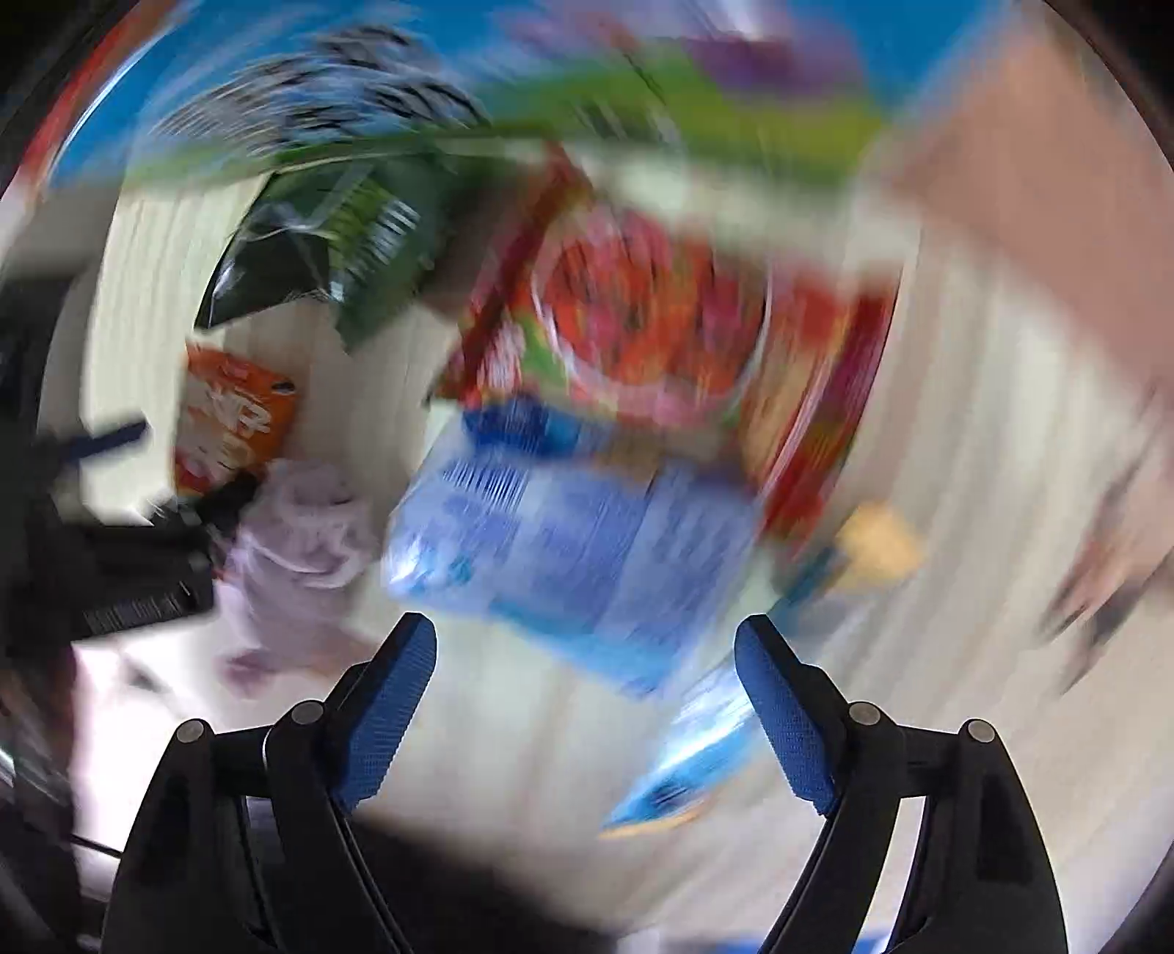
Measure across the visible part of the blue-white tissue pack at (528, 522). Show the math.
Physical span: about 9.7 cm
Opposite edges: (415, 476), (725, 602)
Span in the image = sqrt((725 - 415)^2 + (602 - 476)^2) = 335 px
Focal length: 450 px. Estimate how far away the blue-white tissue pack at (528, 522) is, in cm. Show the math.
Distance = focal length * physical span / span in the image = 450 * 9.7 / 335 = 13.0 cm
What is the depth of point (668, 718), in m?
0.17
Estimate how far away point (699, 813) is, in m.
0.18
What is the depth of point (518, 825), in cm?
21.2
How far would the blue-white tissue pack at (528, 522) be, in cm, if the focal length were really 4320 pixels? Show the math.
Distance = focal length * physical span / span in the image = 4320 * 9.7 / 335 = 125.1 cm
